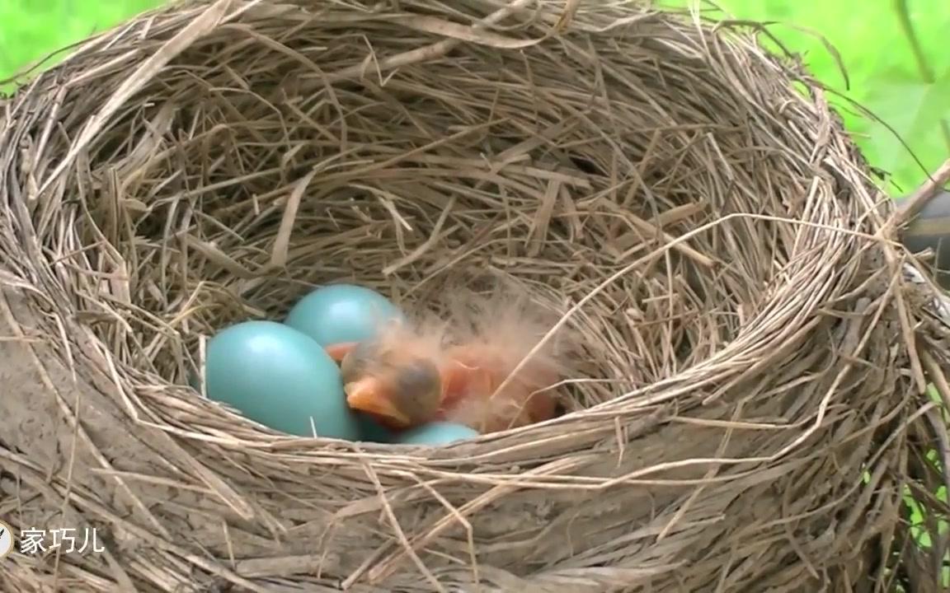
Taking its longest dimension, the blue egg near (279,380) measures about 2.8 cm.
